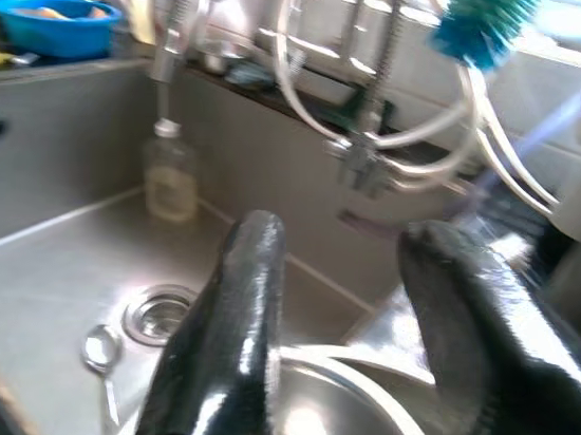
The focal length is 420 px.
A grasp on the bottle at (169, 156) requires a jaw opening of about 7.9 cm.
